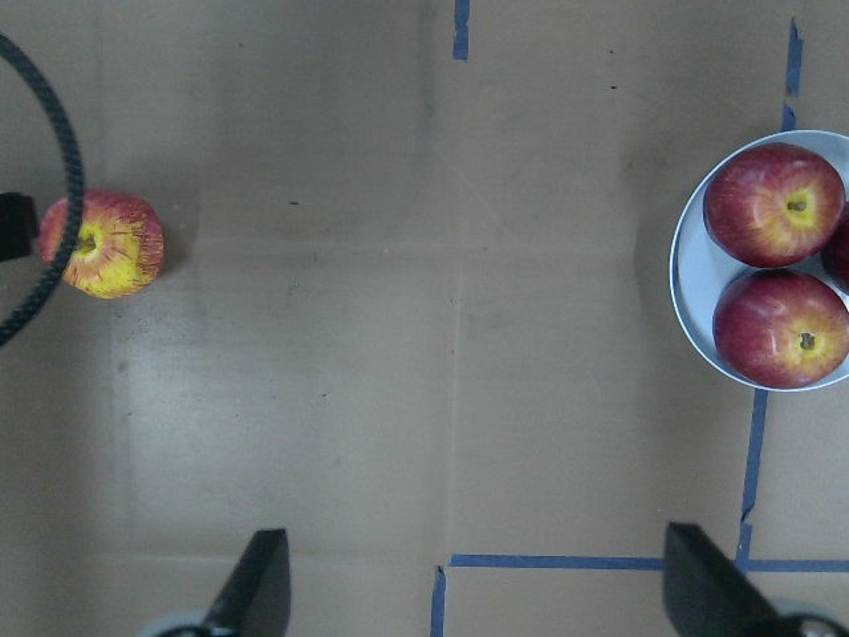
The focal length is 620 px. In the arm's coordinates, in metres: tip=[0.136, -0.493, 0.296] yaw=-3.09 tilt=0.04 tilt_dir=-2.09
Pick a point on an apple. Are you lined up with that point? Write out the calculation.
Apple: pixel (774, 202)
Going straight down, the gripper lands at: (438, 371)
Offset right in the image ≈ 0.203 m
Offset up in the image ≈ 0.111 m
Image right, in the arm's axes = (cos(yaw), sin(yaw)) = (cos(-3.09), sin(-3.09)) = (-0.999, -0.052)
Image up, in the arm's axes = (-sin(yaw), cos(yaw)) = (0.052, -0.999)
Move = offset right · image right + offset up · image up = 0.203 · (-0.999, -0.052) + 0.111 · (0.052, -0.999) = (-0.197, -0.121) m
Target = tip + move = (0.136, -0.493) + (-0.197, -0.121) = (-0.061, -0.614) m
Distance to move = √((-0.197)² + (-0.121)²) = 0.231 m
Lined up (within 0.02 m)? 0.231 ≥ 0.02, so no
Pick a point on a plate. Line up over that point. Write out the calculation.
Plate: pixel (703, 268)
Going straight down, the gripper lands at: (438, 371)
Offset right in the image ≈ 0.190 m
Offset up in the image ≈ 0.072 m
Image right, in the arm's axes = (cos(yaw), sin(yaw)) = (cos(-3.09), sin(-3.09)) = (-0.999, -0.052)
Image up, in the arm's axes = (-sin(yaw), cos(yaw)) = (0.052, -0.999)
Move = offset right · image right + offset up · image up = 0.190 · (-0.999, -0.052) + 0.072 · (0.052, -0.999) = (-0.186, -0.082) m
Target = tip + move = (0.136, -0.493) + (-0.186, -0.082) = (-0.050, -0.575) m
Distance to move = √((-0.186)² + (-0.082)²) = 0.203 m
Lined up before the move (within 0.02 m)? 0.203 ≥ 0.02, so no
